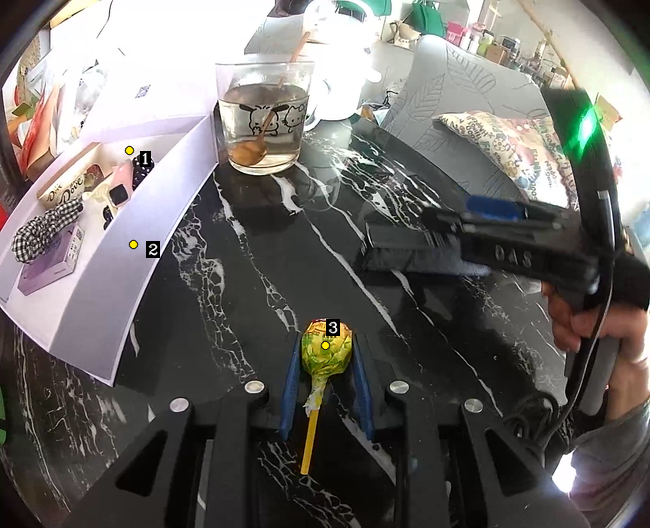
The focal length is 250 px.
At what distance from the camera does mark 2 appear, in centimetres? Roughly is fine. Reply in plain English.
Measured from the camera, mark 2 is 12 cm away.

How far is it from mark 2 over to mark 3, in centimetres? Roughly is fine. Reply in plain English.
As the crow flies, mark 2 to mark 3 is 13 cm.

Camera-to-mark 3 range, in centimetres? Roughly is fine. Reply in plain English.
Seen from the camera, mark 3 lies at a depth of 10 cm.

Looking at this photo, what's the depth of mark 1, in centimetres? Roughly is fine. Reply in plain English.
The camera is separated from mark 1 by 19 cm.

